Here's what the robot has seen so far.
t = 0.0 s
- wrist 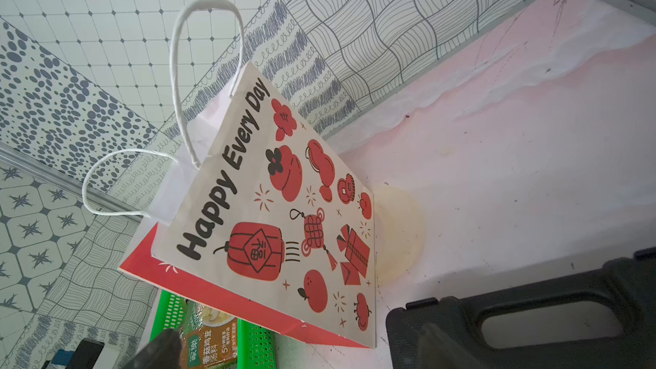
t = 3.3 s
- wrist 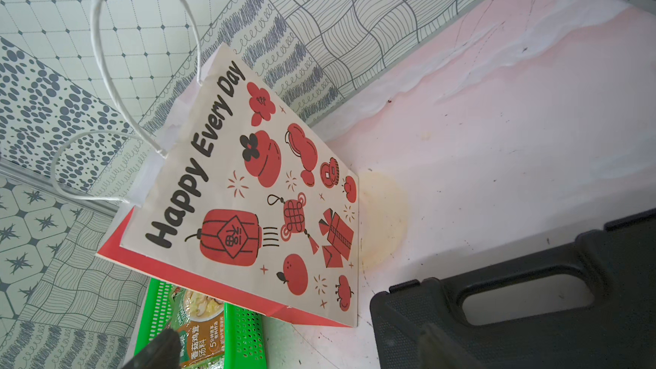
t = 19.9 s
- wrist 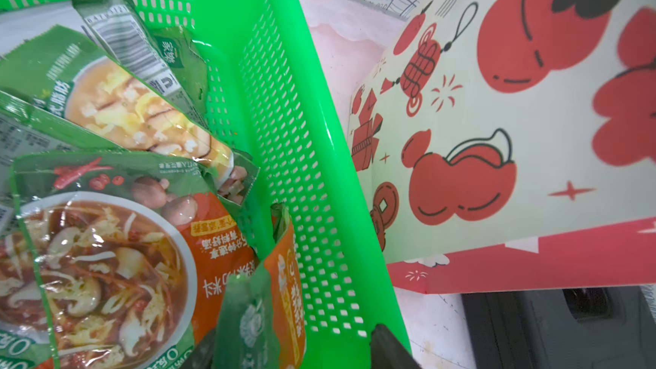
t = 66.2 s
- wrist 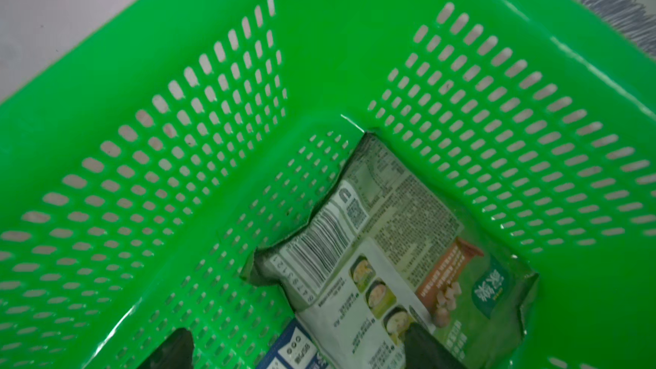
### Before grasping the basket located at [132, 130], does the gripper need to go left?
Yes.

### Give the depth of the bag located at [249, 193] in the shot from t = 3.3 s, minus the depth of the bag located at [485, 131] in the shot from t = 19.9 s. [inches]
4.1 in.

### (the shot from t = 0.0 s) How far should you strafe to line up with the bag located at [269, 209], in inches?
Left: 1.0 in.

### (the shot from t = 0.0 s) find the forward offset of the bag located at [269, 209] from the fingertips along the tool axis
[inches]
About 5.5 in.

